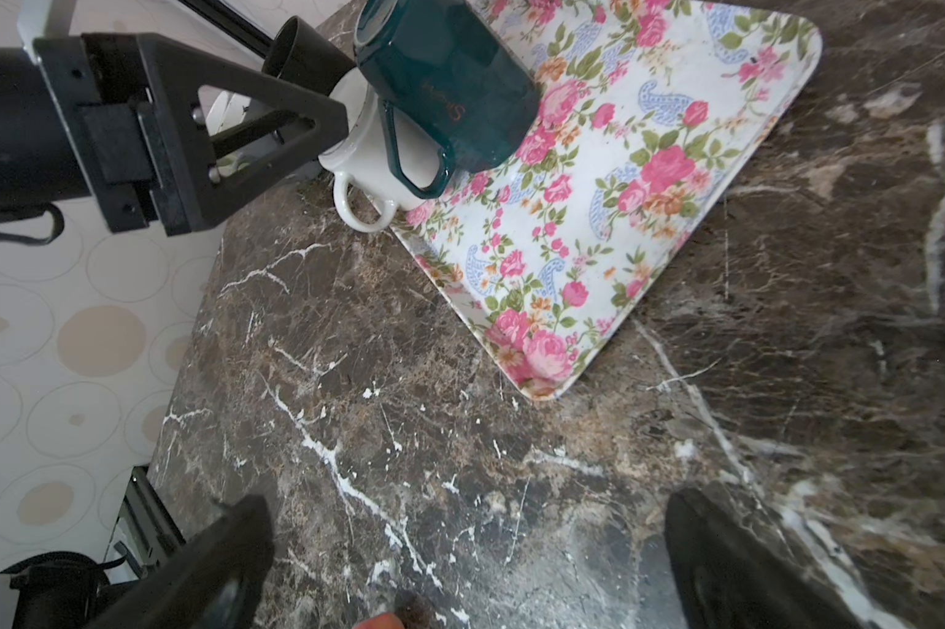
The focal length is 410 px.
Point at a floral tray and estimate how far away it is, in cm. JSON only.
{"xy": [543, 244], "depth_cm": 25.9}
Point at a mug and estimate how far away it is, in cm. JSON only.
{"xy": [437, 63], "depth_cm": 24.1}
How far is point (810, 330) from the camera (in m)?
0.167
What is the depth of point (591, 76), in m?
0.271
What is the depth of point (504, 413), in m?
0.249
